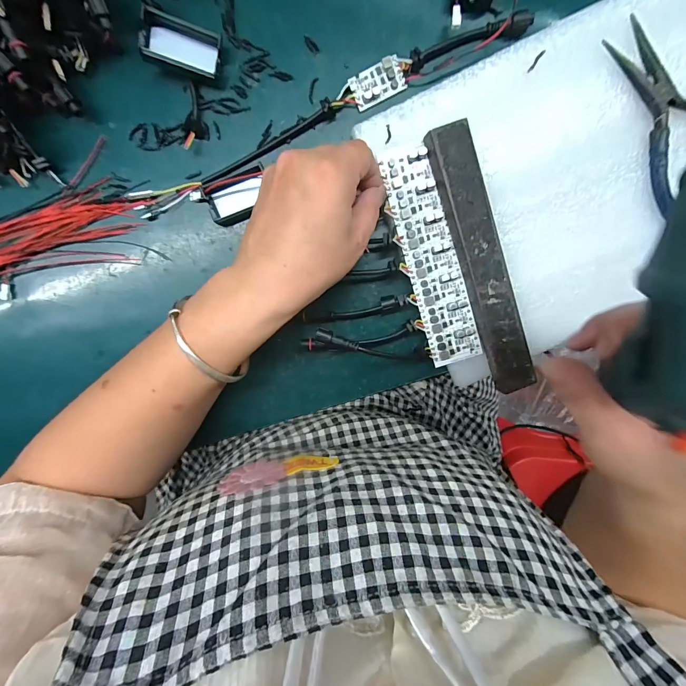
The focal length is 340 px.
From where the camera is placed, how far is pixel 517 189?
26.1 cm

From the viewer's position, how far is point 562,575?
17.7 cm

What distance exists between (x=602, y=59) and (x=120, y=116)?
358 millimetres

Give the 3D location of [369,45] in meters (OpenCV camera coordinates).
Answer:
(0.020, -0.224, 0.254)

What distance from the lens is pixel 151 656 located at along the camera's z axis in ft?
0.418

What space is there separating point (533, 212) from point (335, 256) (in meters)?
0.172

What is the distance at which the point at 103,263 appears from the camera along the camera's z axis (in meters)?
0.292

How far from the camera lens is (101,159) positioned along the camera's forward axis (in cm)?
26.7

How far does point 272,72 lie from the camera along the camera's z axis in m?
0.258

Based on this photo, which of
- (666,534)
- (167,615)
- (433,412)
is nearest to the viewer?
(167,615)

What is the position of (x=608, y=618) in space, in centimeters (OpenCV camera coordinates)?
(12.9, 13.4, 16.4)

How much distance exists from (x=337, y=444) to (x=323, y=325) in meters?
0.102

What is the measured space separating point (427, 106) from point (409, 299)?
0.142 m

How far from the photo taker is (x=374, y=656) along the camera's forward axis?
13.8 centimetres

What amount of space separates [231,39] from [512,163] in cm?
22.9

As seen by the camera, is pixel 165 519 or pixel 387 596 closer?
pixel 387 596

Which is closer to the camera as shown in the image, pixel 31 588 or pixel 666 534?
pixel 31 588

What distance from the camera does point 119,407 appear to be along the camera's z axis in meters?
0.211

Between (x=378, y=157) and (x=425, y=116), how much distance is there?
0.045m

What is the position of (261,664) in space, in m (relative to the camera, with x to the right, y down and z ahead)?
(-0.031, 0.122, 0.128)

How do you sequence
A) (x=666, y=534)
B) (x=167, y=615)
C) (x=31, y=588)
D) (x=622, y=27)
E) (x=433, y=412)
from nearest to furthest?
(x=167, y=615) < (x=31, y=588) < (x=666, y=534) < (x=622, y=27) < (x=433, y=412)

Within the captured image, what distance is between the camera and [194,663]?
12.5 centimetres

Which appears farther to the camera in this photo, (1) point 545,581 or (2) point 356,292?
(2) point 356,292
